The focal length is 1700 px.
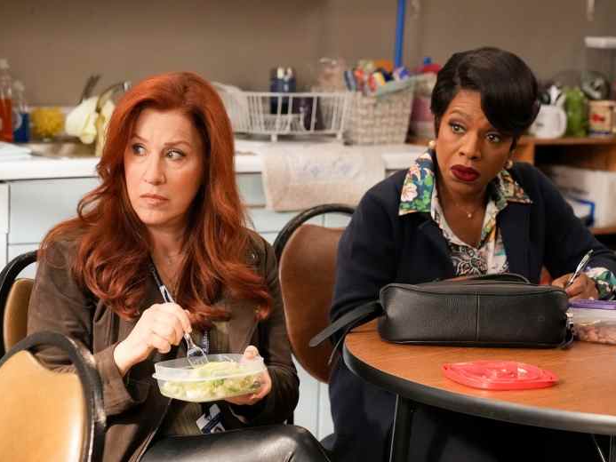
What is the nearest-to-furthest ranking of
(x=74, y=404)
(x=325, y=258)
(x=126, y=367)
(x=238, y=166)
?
(x=74, y=404) < (x=126, y=367) < (x=325, y=258) < (x=238, y=166)

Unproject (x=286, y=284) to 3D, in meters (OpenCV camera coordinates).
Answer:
(-0.05, 0.11, 3.64)

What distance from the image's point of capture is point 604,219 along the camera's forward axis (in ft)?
19.5

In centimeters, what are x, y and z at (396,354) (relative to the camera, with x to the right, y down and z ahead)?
(14, 19, 270)

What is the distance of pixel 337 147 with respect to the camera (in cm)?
520

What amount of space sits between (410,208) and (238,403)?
29.5 inches

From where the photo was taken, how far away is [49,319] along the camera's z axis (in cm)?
261

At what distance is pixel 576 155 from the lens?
639 centimetres

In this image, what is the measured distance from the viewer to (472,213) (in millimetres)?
3433

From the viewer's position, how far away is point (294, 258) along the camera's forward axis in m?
3.68

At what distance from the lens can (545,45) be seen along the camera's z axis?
671cm

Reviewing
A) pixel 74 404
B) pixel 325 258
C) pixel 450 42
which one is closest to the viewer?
pixel 74 404

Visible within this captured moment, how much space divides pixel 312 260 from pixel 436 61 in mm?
2820

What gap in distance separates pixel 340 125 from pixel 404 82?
26cm

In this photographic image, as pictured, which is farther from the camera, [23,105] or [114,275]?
[23,105]

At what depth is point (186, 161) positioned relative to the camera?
9.11 ft

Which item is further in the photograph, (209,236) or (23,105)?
(23,105)

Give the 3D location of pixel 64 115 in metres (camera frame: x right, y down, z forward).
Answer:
(-0.78, -0.37, 5.42)

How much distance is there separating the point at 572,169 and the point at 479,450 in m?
3.36

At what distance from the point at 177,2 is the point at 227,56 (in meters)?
0.29

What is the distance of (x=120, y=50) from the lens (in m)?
5.60

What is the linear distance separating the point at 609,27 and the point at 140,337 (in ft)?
15.8

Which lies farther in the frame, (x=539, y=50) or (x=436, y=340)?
(x=539, y=50)
